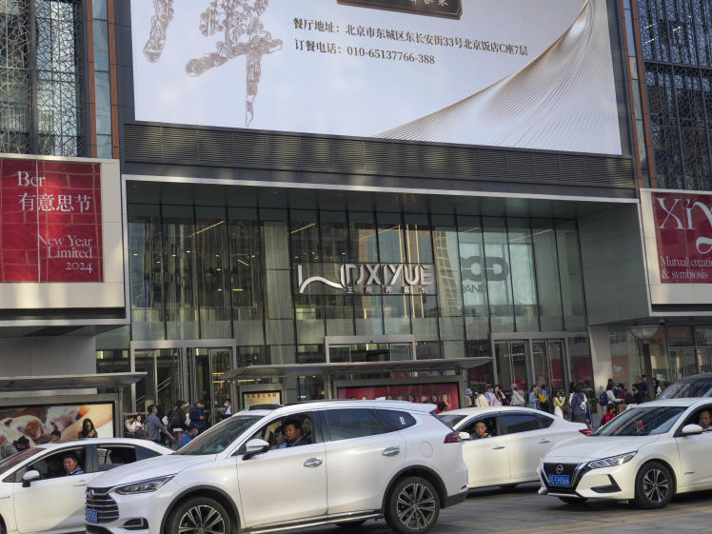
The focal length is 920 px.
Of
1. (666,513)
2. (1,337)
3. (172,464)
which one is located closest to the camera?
(172,464)

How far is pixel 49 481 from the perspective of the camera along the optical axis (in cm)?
1300

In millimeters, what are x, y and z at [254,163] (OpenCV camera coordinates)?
(-3089, -3160, 28064)

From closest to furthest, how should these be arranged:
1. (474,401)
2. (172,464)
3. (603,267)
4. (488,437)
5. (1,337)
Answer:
(172,464)
(488,437)
(1,337)
(474,401)
(603,267)

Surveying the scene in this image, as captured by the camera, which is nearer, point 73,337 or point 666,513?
point 666,513

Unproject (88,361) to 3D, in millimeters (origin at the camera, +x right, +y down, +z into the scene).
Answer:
(-7843, 2759, 26848)

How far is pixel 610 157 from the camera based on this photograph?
3402 cm

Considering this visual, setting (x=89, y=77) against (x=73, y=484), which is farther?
(x=89, y=77)

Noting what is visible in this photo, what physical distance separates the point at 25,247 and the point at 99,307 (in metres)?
2.52

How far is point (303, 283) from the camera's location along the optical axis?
3203 centimetres

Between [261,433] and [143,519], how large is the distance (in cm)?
177

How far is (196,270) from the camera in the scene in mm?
30850

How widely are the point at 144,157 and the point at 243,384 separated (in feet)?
23.7

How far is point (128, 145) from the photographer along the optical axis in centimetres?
2634

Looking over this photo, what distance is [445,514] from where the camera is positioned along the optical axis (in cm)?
1394

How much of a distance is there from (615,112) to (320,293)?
42.3ft

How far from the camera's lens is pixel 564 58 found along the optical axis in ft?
110

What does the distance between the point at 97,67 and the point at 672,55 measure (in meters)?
22.4

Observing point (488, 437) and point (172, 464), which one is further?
point (488, 437)

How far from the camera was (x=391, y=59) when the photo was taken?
30.8 m

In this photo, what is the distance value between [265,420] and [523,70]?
79.9 ft

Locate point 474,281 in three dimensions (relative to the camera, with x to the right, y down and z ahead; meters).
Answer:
(4.58, 0.55, 35.81)

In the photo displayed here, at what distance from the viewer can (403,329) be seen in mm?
33891
